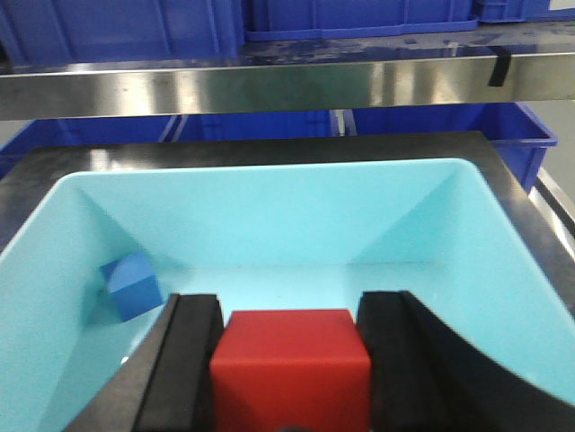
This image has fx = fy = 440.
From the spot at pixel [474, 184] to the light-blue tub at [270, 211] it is 15.8 cm.
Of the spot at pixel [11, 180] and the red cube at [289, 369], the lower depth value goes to the red cube at [289, 369].
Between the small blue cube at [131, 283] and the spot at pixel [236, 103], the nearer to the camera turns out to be the small blue cube at [131, 283].
